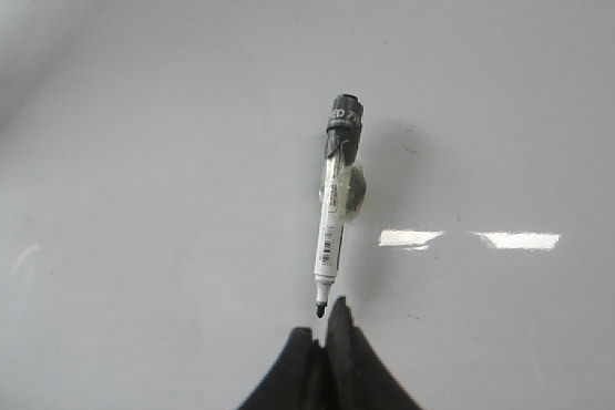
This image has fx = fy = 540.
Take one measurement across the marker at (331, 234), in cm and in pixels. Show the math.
Physical size: about 13.3 cm
Endpoints: (323, 315), (347, 94)
Apparent size = sqrt((347 - 323)^2 + (315 - 94)^2) = 222 px
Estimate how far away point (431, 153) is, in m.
0.361
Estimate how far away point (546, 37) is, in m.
0.368
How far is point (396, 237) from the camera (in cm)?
35.5
